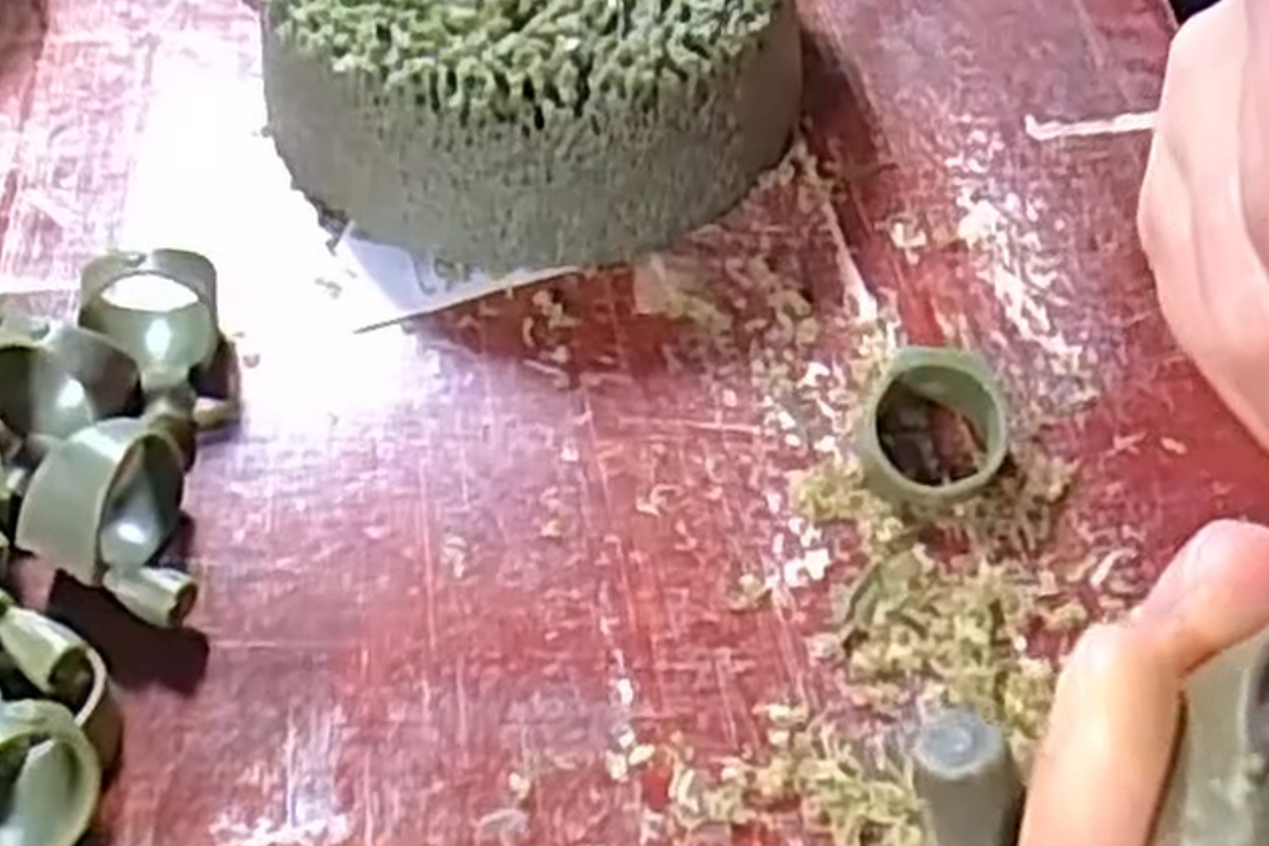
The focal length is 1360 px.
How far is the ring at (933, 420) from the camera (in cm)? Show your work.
Opposite edges: (933, 347), (933, 513)
Real span ~ 2.8 cm
Span in the image = 513 - 347 = 166 px
Distance from the camera = focal length * real span / span in the image = 1360 * 2.8 / 166 = 22.9 cm
